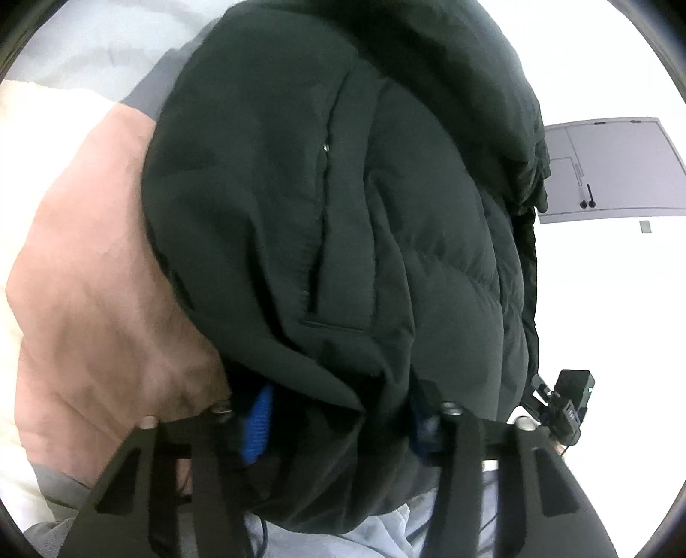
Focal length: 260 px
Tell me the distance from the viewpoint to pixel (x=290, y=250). Roughly 4.4 inches.
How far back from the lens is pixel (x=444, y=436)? Roughly 2.9 inches.
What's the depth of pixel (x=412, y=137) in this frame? Roughly 6.0 inches.
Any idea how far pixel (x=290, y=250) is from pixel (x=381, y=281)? Roughly 1.8 inches.
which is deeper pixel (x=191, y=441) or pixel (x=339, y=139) Pixel (x=339, y=139).
